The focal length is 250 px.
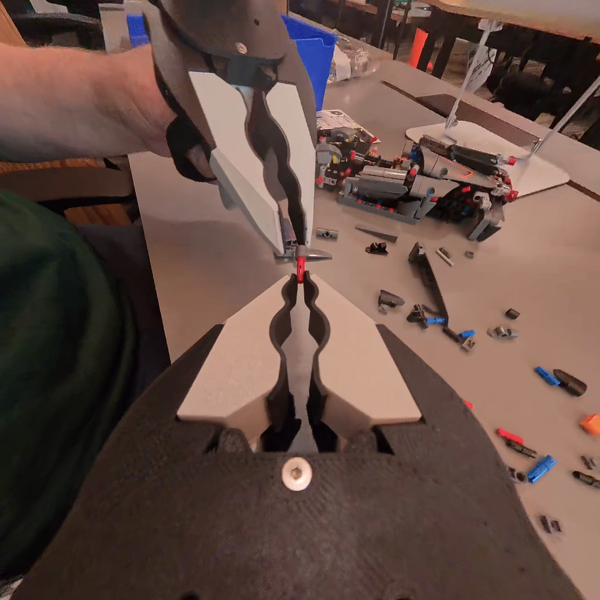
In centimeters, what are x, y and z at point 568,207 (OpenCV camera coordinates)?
(36.9, -12.7, 34.5)

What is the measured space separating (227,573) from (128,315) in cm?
26.1

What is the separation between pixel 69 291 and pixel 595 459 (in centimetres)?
37.9

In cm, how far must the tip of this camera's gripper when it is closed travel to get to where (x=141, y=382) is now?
19.7

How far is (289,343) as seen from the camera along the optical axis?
0.681 ft

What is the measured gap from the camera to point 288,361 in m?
0.20

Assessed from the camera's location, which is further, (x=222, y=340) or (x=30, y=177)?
(x=30, y=177)

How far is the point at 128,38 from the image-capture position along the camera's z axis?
0.68 meters

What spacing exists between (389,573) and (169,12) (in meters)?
0.22

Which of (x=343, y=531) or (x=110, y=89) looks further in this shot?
(x=110, y=89)

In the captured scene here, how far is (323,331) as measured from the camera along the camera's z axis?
9.7 cm

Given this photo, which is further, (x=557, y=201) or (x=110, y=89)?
(x=557, y=201)

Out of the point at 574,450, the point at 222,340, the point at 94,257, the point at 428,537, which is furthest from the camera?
the point at 94,257

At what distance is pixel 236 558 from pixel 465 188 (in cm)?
34.8

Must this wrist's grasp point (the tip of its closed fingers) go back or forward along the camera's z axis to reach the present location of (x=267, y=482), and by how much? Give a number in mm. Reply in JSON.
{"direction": "back", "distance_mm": 104}

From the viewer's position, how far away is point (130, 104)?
183mm

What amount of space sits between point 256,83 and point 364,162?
19.2 cm

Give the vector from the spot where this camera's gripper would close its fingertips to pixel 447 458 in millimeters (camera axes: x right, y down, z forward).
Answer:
(32, 50, -97)

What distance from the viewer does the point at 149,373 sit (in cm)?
24.3

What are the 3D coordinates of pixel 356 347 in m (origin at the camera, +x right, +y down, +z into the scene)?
(0.019, 0.016, 0.085)

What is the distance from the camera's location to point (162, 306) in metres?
0.22

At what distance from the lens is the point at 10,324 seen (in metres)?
0.14

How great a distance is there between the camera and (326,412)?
7.3 cm

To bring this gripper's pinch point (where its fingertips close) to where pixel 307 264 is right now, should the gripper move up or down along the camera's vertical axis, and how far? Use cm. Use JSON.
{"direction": "up", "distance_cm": 2.2}

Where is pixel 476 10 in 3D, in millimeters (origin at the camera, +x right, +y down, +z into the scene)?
(211, -346, 301)

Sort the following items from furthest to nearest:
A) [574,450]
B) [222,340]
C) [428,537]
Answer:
[574,450] → [222,340] → [428,537]

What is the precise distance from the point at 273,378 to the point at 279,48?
191 mm
